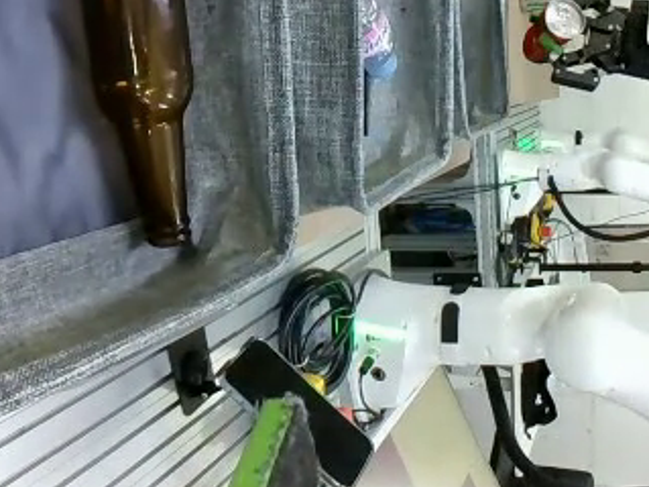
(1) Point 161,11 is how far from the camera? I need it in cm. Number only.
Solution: 36.5
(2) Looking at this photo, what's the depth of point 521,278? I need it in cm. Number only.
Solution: 230.0
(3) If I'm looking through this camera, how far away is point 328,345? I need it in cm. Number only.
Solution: 96.2
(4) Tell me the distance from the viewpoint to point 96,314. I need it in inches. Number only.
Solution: 14.7
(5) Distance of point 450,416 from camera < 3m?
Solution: yes
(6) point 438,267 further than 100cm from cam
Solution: yes
